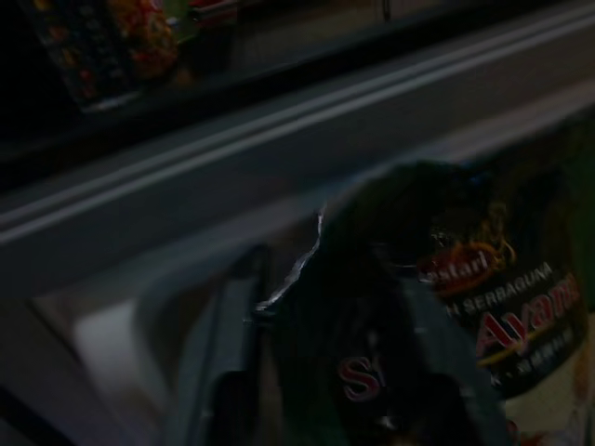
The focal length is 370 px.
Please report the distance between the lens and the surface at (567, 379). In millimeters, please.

Around 112 mm.

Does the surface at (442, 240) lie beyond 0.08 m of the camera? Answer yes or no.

Yes.

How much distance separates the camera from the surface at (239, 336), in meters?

Around 0.074 m.

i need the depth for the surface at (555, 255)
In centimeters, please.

Around 10.6 cm.

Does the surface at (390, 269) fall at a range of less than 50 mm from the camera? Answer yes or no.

No.

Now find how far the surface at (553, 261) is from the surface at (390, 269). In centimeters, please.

Around 5.1 cm.

